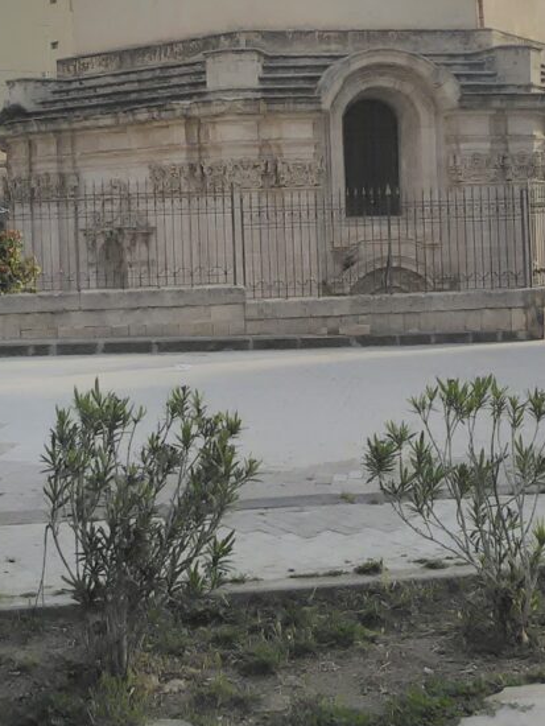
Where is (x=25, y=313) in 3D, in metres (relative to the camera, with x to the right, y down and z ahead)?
(-3.20, -0.64, 14.61)

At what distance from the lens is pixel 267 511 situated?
662 cm

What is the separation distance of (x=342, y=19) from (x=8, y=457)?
14766 millimetres

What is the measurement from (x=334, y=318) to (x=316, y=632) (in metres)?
10.3

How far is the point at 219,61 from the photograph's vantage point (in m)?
18.8

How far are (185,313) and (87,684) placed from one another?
10.8m

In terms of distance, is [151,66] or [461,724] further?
[151,66]

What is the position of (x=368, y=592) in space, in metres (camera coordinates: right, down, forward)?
(0.42, 1.00, 5.09)

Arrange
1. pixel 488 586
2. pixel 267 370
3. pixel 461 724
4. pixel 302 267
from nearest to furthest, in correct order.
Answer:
1. pixel 461 724
2. pixel 488 586
3. pixel 267 370
4. pixel 302 267

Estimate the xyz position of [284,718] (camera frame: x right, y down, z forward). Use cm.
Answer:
(4, 118, 388)

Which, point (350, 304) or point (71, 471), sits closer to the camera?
point (71, 471)

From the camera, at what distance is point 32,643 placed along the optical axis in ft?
15.1

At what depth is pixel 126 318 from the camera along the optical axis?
14810mm

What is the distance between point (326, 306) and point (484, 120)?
7131 millimetres

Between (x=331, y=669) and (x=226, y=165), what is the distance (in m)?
15.5

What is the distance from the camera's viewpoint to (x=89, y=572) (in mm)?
4119

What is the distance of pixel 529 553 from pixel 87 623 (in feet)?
6.87

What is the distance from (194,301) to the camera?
14761mm

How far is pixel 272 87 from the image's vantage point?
18.9 meters

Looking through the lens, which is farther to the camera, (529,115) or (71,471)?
(529,115)

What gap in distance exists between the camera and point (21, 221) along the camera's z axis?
20.8 meters

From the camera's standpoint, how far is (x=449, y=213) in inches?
778

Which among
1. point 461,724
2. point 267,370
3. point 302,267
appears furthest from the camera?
point 302,267
